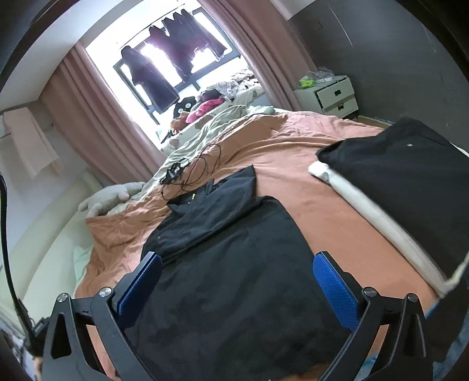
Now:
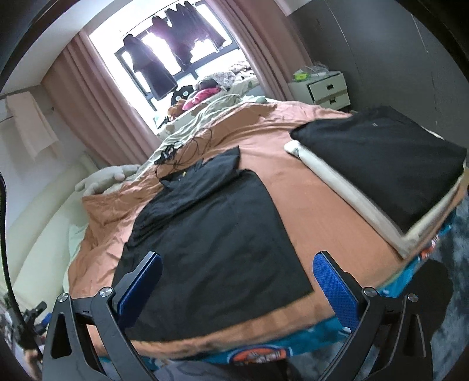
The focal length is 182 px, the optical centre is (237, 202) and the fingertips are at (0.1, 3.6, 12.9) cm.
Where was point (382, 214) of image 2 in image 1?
[426, 255]
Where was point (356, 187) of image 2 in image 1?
[399, 224]
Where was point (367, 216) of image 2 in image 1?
[411, 258]
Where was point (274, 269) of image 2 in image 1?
[313, 325]
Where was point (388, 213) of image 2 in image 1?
[432, 255]
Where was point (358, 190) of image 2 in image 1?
[401, 227]
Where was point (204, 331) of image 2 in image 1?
out of view
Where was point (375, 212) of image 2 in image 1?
[419, 253]
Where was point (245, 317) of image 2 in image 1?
[282, 375]
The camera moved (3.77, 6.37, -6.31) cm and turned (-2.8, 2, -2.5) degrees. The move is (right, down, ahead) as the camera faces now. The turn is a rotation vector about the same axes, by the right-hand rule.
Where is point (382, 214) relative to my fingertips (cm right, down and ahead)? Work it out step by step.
In image 1: (426, 255)
Lens distortion: too large to triangulate
Estimated depth: about 21.3 cm
Right of the camera: about 22.1 cm
Down from the camera: about 1.8 cm
Offset = (right, down, depth) - fingertips = (22.1, 1.8, 21.3) - (0.1, 3.6, 12.9) = (22.0, -1.8, 8.4) cm
Would closing now pinch that exact spot? no
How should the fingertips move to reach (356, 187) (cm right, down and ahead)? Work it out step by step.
In image 1: (399, 224)
Lens distortion: too large to triangulate
Estimated depth: about 26.4 cm
Right of the camera: about 20.6 cm
Down from the camera: about -2.5 cm
Offset = (right, down, depth) - fingertips = (20.6, -2.5, 26.4) - (0.1, 3.6, 12.9) = (20.5, -6.1, 13.5) cm
Would closing now pinch that exact spot? no
